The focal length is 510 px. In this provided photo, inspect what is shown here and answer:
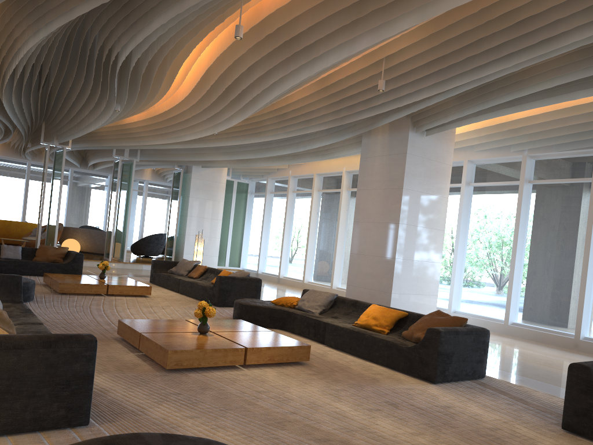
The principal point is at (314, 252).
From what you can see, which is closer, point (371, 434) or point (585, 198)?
point (371, 434)

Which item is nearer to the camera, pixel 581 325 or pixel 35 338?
pixel 35 338

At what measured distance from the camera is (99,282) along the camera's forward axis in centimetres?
947

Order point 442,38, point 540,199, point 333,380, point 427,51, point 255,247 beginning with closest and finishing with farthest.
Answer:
point 333,380 → point 442,38 → point 427,51 → point 540,199 → point 255,247

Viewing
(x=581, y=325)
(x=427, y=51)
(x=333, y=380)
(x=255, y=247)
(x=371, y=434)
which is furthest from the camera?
(x=255, y=247)

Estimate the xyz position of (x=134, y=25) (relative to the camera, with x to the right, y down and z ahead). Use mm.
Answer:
(-2150, -2706, 6127)

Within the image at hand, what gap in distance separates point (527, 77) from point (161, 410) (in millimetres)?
5661

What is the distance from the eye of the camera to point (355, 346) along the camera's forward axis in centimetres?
628

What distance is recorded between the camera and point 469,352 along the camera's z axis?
5.58m

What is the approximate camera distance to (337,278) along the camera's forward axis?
1444 centimetres

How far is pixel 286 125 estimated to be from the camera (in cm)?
1051

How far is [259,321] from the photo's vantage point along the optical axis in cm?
766

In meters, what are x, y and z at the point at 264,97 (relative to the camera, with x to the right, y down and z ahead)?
(-0.81, -2.52, 8.33)

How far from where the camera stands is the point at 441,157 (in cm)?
963

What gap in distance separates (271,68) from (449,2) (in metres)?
3.08

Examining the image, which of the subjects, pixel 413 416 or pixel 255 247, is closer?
pixel 413 416

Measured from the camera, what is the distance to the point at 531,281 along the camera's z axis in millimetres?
9849

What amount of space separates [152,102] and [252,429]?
919 centimetres

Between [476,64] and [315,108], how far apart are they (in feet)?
12.2

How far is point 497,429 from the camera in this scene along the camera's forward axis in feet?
13.4

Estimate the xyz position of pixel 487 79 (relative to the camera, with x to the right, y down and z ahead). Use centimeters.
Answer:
(209, -208, 619)

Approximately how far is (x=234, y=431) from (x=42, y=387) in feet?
3.97

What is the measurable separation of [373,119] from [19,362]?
7.29 m
